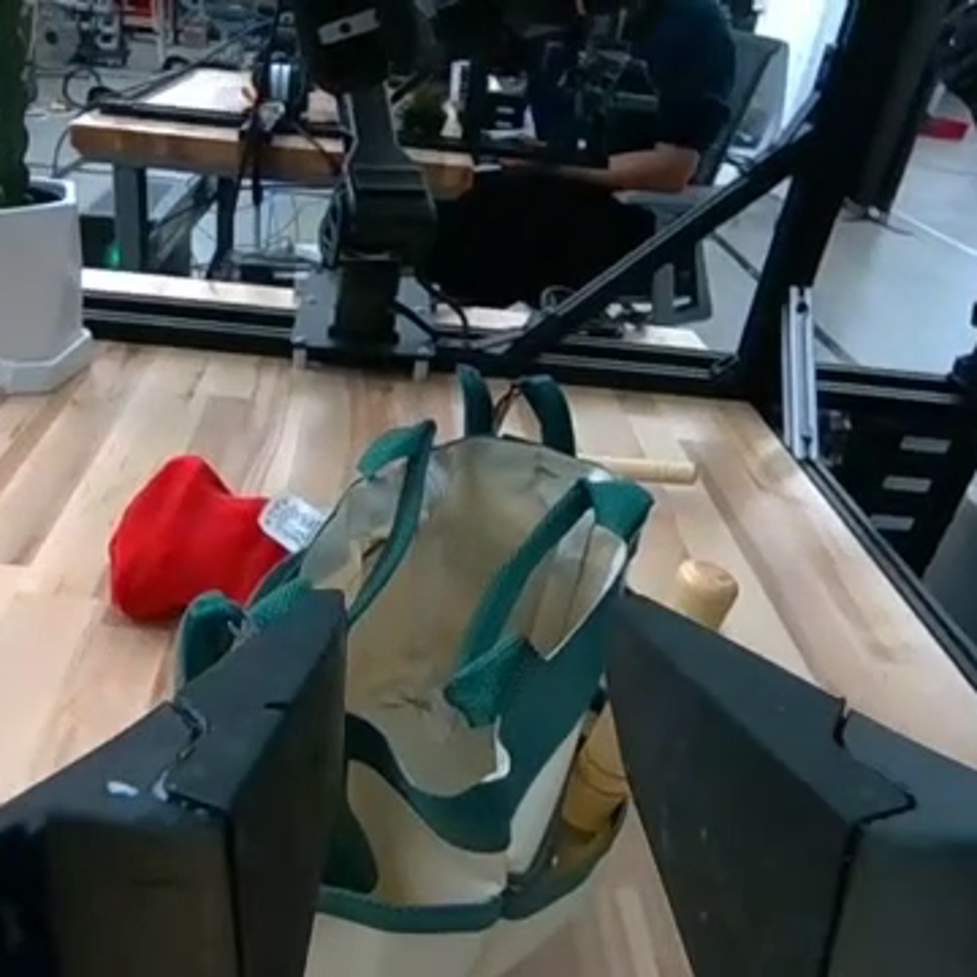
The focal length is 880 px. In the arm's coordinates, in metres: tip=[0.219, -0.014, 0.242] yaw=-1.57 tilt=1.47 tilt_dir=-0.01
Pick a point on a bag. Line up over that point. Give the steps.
Bag: at (422, 891)
Spot straight below the gripper: below the picture
Gap right in the picture ≈ 0.010 m
Gap up in the picture ≈ 0.070 m
Picture right, in the arm's axes = (cos(yaw), sin(yaw)) = (cos(-1.57), sin(-1.57)) = (0.001, -1.000)
Picture up, in the arm's axes = (-sin(yaw), cos(yaw)) = (1.000, 0.001)
Move = gap right × picture right + gap up × picture up = 0.010 × (0.001, -1.000) + 0.070 × (1.000, 0.001) = (0.070, -0.010) m
Goal = tip + move = (0.219, -0.014) + (0.070, -0.010) = (0.289, -0.024) m
Length of the move = √(0.070² + (-0.010)²) = 0.071 m
Lined up to begin with (within 0.02 m)? 0.071 ≥ 0.02, so no
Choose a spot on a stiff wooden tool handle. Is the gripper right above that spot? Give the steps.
Stiff wooden tool handle: at (704, 595)
Spot straight below the gripper: below the picture
Gap right in the picture ≈ 0.076 m
Gap up in the picture ≈ 0.105 m
Picture right, in the arm's axes = (cos(yaw), sin(yaw)) = (cos(-1.57), sin(-1.57)) = (0.001, -1.000)
Picture up, in the arm's axes = (-sin(yaw), cos(yaw)) = (1.000, 0.001)
Move = gap right × picture right + gap up × picture up = 0.076 × (0.001, -1.000) + 0.105 × (1.000, 0.001) = (0.105, -0.076) m
Goal = tip + move = (0.219, -0.014) + (0.105, -0.076) = (0.324, -0.090) m
Length of the move = √(0.105² + (-0.076)²) = 0.130 m
Lined up (within 0.02 m)? 0.130 ≥ 0.02, so no
